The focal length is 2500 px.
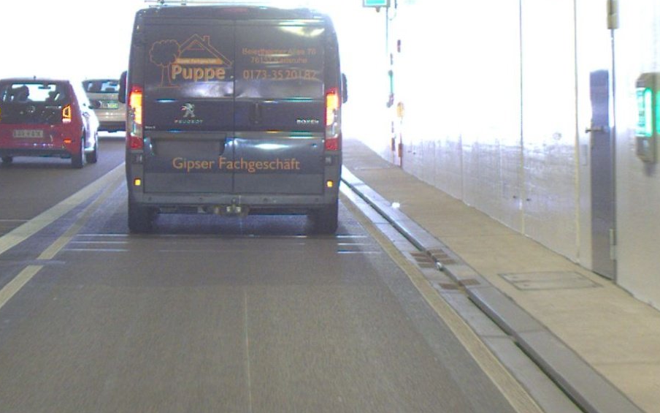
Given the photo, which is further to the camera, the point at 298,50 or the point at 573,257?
the point at 298,50

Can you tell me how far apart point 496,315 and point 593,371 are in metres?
3.20

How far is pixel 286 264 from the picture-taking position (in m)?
20.1

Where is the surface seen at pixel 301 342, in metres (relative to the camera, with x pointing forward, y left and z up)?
(14.64, 0.17, -0.79)

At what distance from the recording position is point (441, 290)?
18.1 meters

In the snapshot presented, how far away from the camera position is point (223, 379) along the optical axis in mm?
12976

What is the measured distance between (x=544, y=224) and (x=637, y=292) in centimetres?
597

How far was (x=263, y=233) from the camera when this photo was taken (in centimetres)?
2387

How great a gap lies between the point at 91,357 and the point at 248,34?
363 inches

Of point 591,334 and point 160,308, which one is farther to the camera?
point 160,308

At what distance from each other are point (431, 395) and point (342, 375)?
0.76 m

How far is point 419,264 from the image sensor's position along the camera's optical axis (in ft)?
66.3

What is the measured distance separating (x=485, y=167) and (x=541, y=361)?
49.8 feet

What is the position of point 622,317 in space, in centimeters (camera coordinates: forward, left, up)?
(1580, -182, -69)

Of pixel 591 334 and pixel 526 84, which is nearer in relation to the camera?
pixel 591 334

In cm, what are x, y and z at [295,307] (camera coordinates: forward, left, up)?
(1671, 23, -67)

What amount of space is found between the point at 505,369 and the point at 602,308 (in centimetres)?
298

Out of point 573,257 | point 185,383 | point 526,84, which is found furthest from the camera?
point 526,84

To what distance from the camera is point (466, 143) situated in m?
31.3

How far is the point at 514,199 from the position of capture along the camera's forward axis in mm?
25799

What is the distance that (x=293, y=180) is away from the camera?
22.8 m

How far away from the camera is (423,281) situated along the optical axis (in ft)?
61.6

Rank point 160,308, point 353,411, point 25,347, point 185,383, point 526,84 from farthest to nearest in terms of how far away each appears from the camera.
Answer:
point 526,84 > point 160,308 > point 25,347 > point 185,383 > point 353,411
